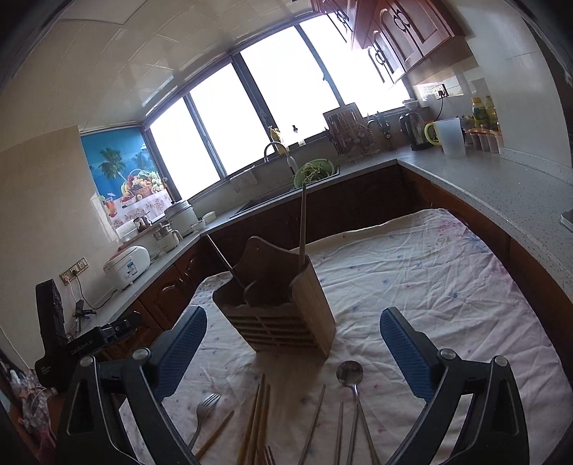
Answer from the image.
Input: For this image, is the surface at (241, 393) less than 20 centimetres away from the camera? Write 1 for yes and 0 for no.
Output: 0
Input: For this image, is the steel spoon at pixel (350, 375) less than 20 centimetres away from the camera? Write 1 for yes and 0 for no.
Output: 0
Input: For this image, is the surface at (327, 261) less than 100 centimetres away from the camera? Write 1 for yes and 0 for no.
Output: 1
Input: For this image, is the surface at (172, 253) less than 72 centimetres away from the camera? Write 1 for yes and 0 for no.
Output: 0
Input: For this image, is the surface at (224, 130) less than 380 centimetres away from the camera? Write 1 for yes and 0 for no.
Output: 1
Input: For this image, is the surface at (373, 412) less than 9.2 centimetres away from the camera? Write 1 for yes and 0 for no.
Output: 0
